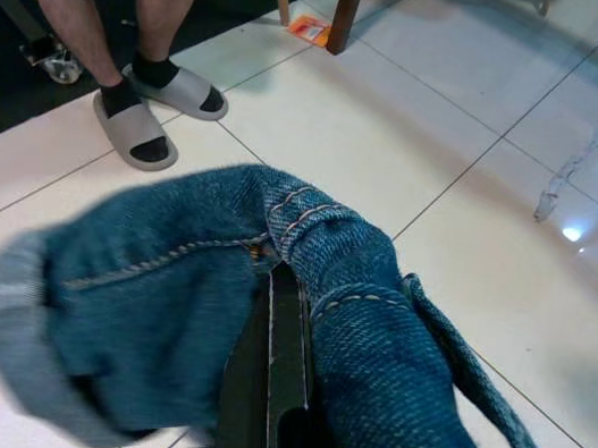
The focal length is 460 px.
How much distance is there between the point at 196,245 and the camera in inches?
5.40

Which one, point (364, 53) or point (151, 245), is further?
point (364, 53)

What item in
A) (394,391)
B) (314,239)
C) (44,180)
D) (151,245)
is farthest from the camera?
(44,180)

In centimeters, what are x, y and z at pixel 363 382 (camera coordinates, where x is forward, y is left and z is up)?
(7.5, -1.0, -2.5)

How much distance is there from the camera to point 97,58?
33.47 inches

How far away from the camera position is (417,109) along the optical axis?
1209 mm

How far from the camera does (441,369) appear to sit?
0.261 ft

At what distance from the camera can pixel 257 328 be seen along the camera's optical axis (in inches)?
3.16

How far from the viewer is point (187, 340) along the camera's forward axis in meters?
0.142

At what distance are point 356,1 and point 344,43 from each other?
0.125 metres

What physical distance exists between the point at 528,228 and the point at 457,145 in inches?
10.12

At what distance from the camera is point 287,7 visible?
1.275 m

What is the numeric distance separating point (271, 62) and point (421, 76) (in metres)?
0.415

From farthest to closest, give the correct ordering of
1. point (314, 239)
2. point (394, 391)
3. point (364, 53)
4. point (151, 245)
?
point (364, 53) > point (151, 245) > point (314, 239) > point (394, 391)

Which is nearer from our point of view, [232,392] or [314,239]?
[232,392]

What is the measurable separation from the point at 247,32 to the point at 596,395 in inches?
45.49

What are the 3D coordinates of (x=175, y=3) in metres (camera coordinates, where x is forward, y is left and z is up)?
(0.800, 0.217, 0.387)

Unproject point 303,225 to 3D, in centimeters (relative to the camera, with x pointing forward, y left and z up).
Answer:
(10.6, -0.1, 0.0)

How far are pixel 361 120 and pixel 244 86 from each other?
304mm

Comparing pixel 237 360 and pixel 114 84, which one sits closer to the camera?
pixel 237 360

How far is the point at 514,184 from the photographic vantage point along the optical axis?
3.687 feet

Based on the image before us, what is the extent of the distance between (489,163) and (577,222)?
9.15 inches

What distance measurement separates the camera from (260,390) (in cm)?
7.2
